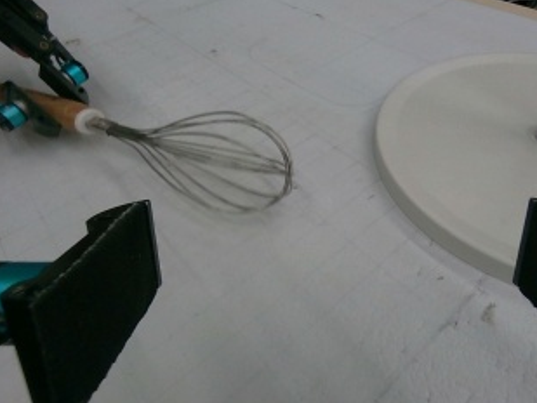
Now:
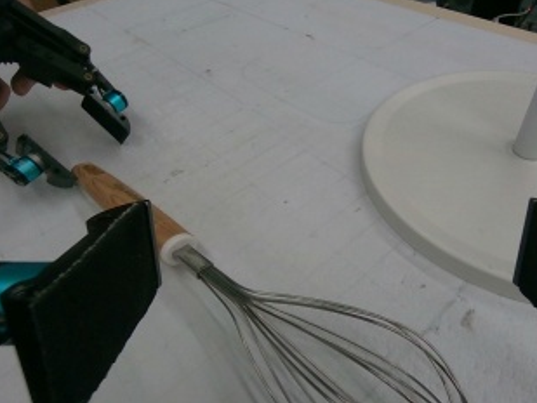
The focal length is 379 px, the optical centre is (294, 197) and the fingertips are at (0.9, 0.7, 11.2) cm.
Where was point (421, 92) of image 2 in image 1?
[438, 75]
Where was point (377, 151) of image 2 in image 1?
[392, 136]
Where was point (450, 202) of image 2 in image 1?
[469, 190]
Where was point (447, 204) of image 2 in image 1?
[466, 191]
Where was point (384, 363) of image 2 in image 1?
[401, 359]
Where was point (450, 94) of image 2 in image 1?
[469, 77]
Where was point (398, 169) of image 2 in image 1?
[414, 154]
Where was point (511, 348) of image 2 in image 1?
[535, 345]
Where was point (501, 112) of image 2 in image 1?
[524, 96]
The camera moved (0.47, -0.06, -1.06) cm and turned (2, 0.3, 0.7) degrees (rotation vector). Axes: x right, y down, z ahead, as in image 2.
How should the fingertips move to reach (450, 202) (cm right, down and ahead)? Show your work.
Match in image 1: (469, 190)
Lens distortion: small
With the camera's turn undone = (469, 190) rotated by (-2, -0.3, -0.7) degrees = (467, 201)
Disparity in x = 467 - 450 = 17 px
Pixels from centre = 467 - 294 = 173 px
Depth = (focal length * move right - pixels from centre * move ahead) / disparity = (379 * 0.47 - 173 * (-1.06)) / 17 = (178.13 - (-183.38)) / 17 = 361.51 / 17 = 21.3 cm
Right of the camera = (x - centre x) * depth / focal length = (450 - 294) * 21.3 / 379 = 8.8 cm
Down from the camera = (y - centre y) * depth / focal length = (202 - 197) * 21.3 / 379 = 0.3 cm
Offset = (right, down, depth) - fingertips = (8.8, 0.3, 21.3) - (0.9, 0.7, 11.2) = (7.9, -0.4, 10.1) cm
Between the fingers? no
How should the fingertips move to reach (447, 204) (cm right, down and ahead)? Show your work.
Match in image 1: (466, 191)
Lens distortion: small
With the camera's turn undone = (466, 191) rotated by (-2, -0.3, -0.7) degrees = (464, 202)
Disparity in x = 464 - 447 = 17 px
Pixels from centre = 464 - 294 = 170 px
Depth = (focal length * move right - pixels from centre * move ahead) / disparity = (379 * 0.47 - 170 * (-1.06)) / 17 = (178.13 - (-180.2)) / 17 = 358.33 / 17 = 21.1 cm
Right of the camera = (x - centre x) * depth / focal length = (447 - 294) * 21.1 / 379 = 8.5 cm
Down from the camera = (y - centre y) * depth / focal length = (204 - 197) * 21.1 / 379 = 0.4 cm
Offset = (right, down, depth) - fingertips = (8.5, 0.4, 21.1) - (0.9, 0.7, 11.2) = (7.6, -0.3, 9.9) cm
Between the fingers? no
